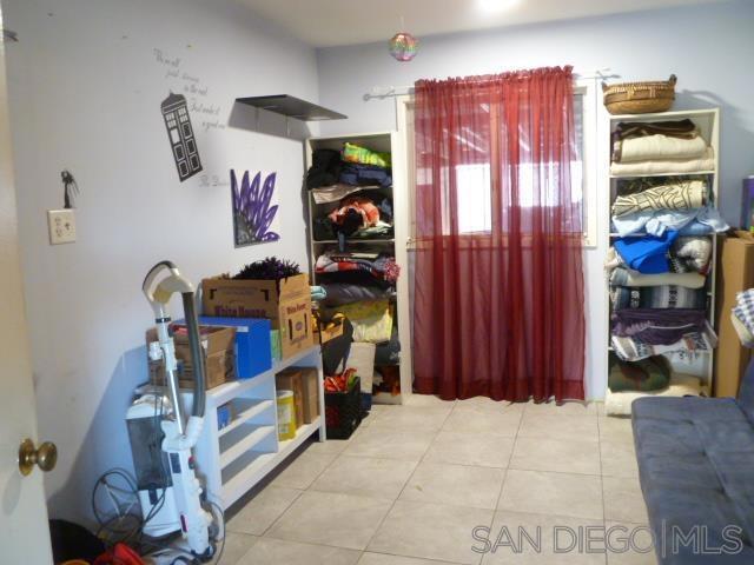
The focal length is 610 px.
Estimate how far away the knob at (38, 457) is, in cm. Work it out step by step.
Edge pixels: (18, 457), (57, 457)
Physical span ≈ 6.6 cm
Span in the image = 57 - 18 = 39 px
Depth = focal length * physical span / span in the image = 610 * 6.6 / 39 = 103.2 cm
